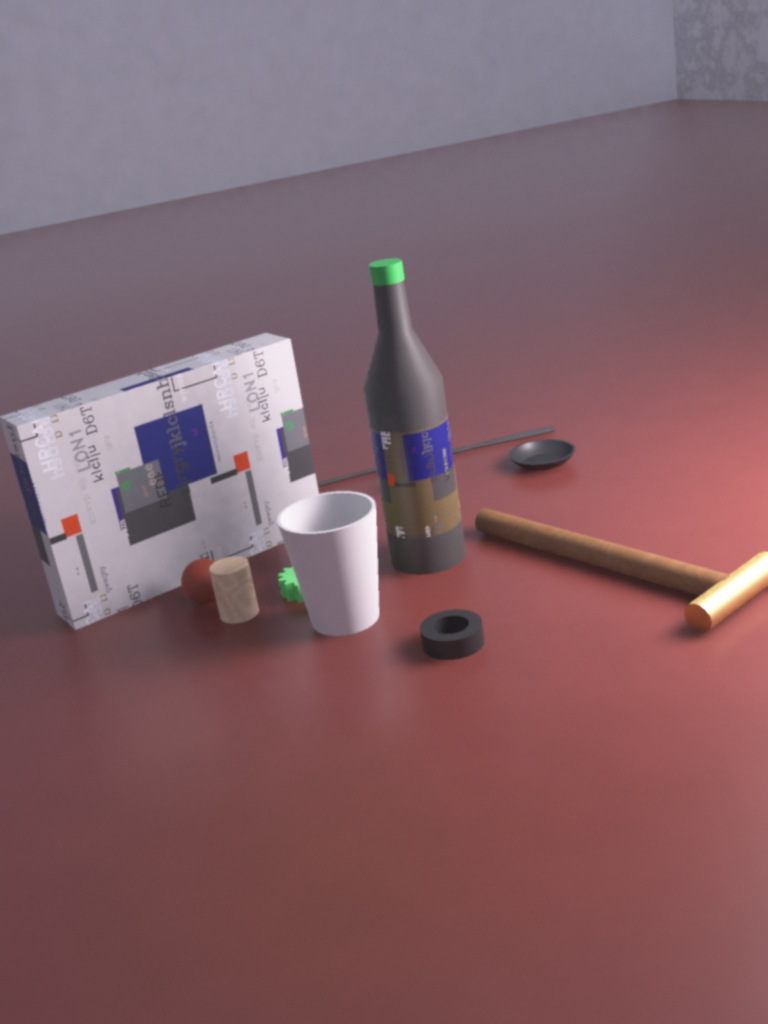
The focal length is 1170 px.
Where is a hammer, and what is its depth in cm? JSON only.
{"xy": [641, 566], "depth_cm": 105.8}
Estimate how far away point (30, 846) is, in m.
0.845
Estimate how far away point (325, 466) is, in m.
1.462
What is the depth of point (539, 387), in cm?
162.0
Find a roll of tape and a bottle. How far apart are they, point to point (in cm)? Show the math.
Roll of tape: at (452, 634), depth ≈ 99.6 cm
Bottle: at (410, 437), depth ≈ 109.1 cm
Offset in the image plane ≈ 17.7 cm
Depth offset = 109.1 - 99.6 = 9.5 cm
Total distance = sqrt(offset in the image plane^2 + depth offset^2) = sqrt(17.7^2 + 9.5^2) = 20.1 cm
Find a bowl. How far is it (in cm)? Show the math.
Pixel: (542, 454)
Edges: (511, 458), (574, 451)
Size in the image = sqrt((574 - 511)^2 + (458 - 451)^2) = 63 px
Physical size ≈ 7.3 cm
Distance from the camera = focal length * physical size / size in the image = 1170 * 7.3 / 63 = 135.6 cm
